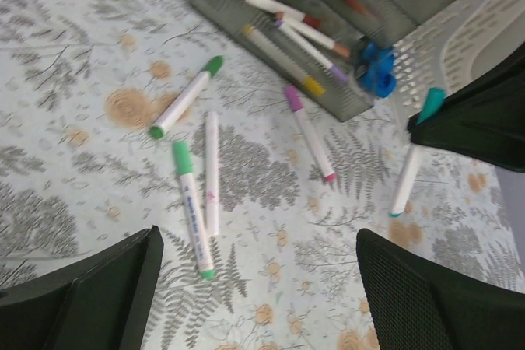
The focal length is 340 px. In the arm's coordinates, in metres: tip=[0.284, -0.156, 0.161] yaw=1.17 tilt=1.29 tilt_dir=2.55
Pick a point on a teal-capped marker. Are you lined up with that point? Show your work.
Teal-capped marker: at (435, 97)
Where the gripper would land if lowered vertically: (155, 268)
Gap right in the picture ~ 0.141 m
Gap up in the picture ~ 0.114 m
Picture right, in the arm's axes = (cos(yaw), sin(yaw)) = (cos(1.17), sin(1.17)) = (0.390, 0.921)
Picture up, in the arm's axes = (-sin(yaw), cos(yaw)) = (-0.921, 0.390)
Move = gap right * picture right + gap up * picture up = 0.141 * (0.390, 0.921) + 0.114 * (-0.921, 0.390) = (-0.050, 0.174) m
New position = tip + move = (0.284, -0.156) + (-0.050, 0.174) = (0.234, 0.018) m
Length of the move = sqrt((-0.050)**2 + 0.174**2) = 0.181 m
Lined up (within 0.02 m)? 0.181 >= 0.02, so no
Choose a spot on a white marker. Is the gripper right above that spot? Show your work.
White marker: at (211, 120)
Where the gripper would land if lowered vertically: (155, 268)
Gap right in the picture ~ 0.035 m
Gap up in the picture ~ 0.143 m
Picture right, in the arm's axes = (cos(yaw), sin(yaw)) = (cos(1.17), sin(1.17)) = (0.390, 0.921)
Picture up, in the arm's axes = (-sin(yaw), cos(yaw)) = (-0.921, 0.390)
Move = gap right * picture right + gap up * picture up = 0.035 * (0.390, 0.921) + 0.143 * (-0.921, 0.390) = (-0.118, 0.088) m
New position = tip + move = (0.284, -0.156) + (-0.118, 0.088) = (0.166, -0.068) m
Length of the move = sqrt((-0.118)**2 + 0.088**2) = 0.147 m
Lined up (within 0.02 m)? 0.147 >= 0.02, so no
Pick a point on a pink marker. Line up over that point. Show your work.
Pink marker: at (305, 124)
Where the gripper would land if lowered vertically: (155, 268)
Gap right in the picture ~ 0.155 m
Gap up in the picture ~ 0.178 m
Picture right, in the arm's axes = (cos(yaw), sin(yaw)) = (cos(1.17), sin(1.17)) = (0.390, 0.921)
Picture up, in the arm's axes = (-sin(yaw), cos(yaw)) = (-0.921, 0.390)
Move = gap right * picture right + gap up * picture up = 0.155 * (0.390, 0.921) + 0.178 * (-0.921, 0.390) = (-0.103, 0.212) m
New position = tip + move = (0.284, -0.156) + (-0.103, 0.212) = (0.181, 0.056) m
Length of the move = sqrt((-0.103)**2 + 0.212**2) = 0.236 m
Lined up already (within 0.02 m)? 0.236 >= 0.02, so no
